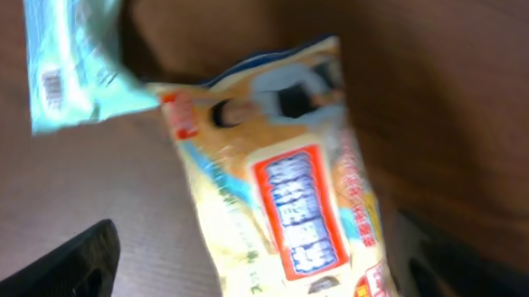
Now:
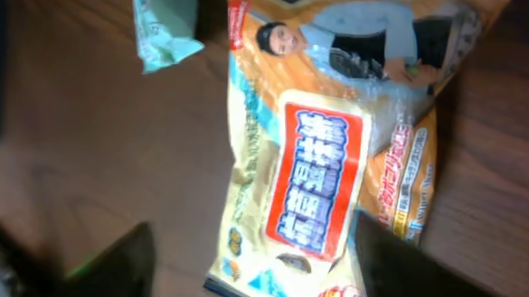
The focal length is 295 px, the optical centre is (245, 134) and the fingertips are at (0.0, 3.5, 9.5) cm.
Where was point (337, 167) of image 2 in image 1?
[312, 191]
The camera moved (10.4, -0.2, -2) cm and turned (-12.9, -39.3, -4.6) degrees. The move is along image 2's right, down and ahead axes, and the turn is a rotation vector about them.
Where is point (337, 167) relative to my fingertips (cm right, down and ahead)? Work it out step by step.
In image 1: (312, 191)
Lens distortion: small
Without the rotation = (312, 191) rotated by (12.9, 39.3, 4.6) degrees = (610, 153)
Shift in x = 610 - 337 = 273 px
Pixels from centre = 610 - 245 = 365 px
Depth = (focal length × move right - pixels from centre × move ahead) / shift = (295 × 10.4 - 365 × (-2)) / 273 = (3068 - (-730)) / 273 = 3798 / 273 = 13.9 cm
Right of the camera = (x - centre x) × depth / focal length = (337 - 245) × 13.9 / 295 = 4.3 cm
Down from the camera = (y - centre y) × depth / focal length = (167 - 134) × 13.9 / 295 = 1.6 cm
From the fingertips = (right, down, depth) - fingertips = (4.3, 1.6, 13.9) - (0.0, 3.5, 9.5) = (4.3, -1.9, 4.4) cm
Between the fingers? no
